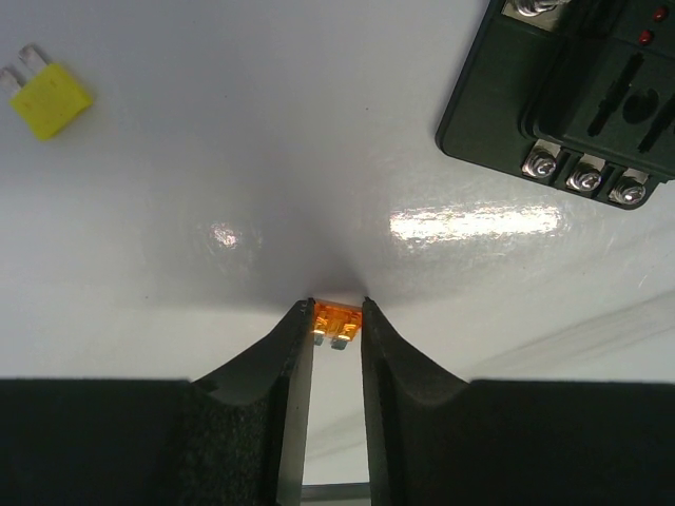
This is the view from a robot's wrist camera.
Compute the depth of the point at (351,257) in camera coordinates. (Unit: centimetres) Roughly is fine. approx. 14 centimetres
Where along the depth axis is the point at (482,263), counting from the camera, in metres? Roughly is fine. approx. 0.14 metres
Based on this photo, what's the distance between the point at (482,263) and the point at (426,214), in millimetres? approx. 29 millimetres
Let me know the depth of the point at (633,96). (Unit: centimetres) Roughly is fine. approx. 10 centimetres
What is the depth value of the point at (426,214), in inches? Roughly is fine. approx. 5 inches
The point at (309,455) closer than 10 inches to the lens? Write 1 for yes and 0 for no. 1
